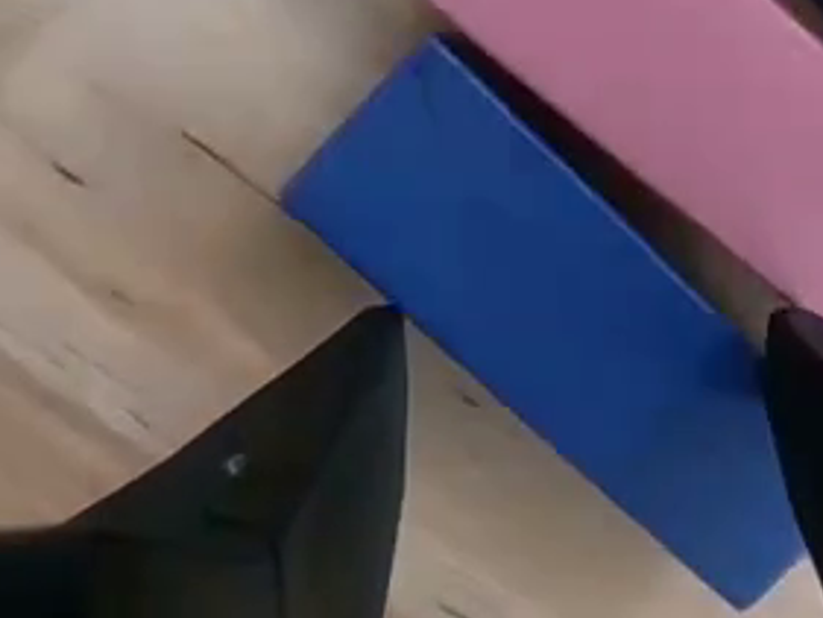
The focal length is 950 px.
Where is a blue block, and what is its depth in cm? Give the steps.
Pixel: (555, 361)
Edges: (511, 409), (654, 250)
Span in the image = √((654 − 511)² + (409 − 250)²) = 214 px
True span ≈ 2.4 cm
Depth = focal length × true span / span in the image = 950 × 2.4 / 214 = 10.7 cm
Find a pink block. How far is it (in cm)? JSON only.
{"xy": [730, 127], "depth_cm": 10.5}
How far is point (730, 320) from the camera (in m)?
0.116
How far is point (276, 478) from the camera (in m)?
0.066
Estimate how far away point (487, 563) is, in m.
0.129
